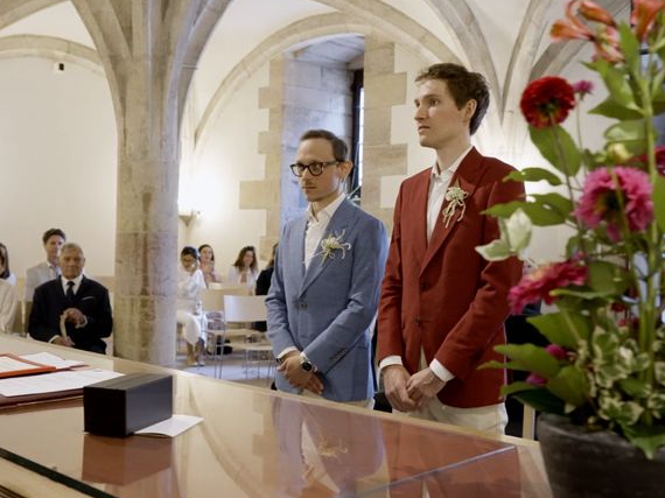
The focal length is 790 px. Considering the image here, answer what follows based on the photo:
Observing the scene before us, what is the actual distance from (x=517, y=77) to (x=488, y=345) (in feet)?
24.6

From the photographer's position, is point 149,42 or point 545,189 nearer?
point 149,42

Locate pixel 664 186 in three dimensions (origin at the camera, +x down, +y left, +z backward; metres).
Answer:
(-0.06, -0.33, -0.78)

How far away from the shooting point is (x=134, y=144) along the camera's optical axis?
6.53 metres

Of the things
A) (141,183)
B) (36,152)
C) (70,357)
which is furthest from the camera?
(36,152)

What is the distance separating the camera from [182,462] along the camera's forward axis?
1254 millimetres

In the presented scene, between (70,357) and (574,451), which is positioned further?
(70,357)

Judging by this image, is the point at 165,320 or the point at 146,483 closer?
the point at 146,483

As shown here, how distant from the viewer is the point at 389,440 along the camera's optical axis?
144 cm

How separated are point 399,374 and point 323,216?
74cm

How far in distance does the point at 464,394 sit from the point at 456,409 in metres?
0.05

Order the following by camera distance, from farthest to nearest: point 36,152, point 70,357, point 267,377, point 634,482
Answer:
point 36,152 → point 267,377 → point 70,357 → point 634,482

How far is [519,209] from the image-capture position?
87 centimetres

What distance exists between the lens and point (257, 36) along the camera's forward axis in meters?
11.5

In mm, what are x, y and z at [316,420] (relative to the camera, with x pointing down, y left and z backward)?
(347, 32, -1598)

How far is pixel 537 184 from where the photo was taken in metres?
8.61

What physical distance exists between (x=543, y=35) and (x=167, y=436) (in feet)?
27.2

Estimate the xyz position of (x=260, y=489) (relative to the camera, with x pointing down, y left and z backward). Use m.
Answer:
(0.34, 0.10, -1.12)

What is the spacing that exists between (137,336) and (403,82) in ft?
18.2

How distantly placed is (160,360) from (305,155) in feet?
14.8

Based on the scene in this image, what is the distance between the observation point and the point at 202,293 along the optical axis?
844 centimetres

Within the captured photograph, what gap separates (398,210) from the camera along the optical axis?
92.8 inches

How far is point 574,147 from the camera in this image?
863 mm
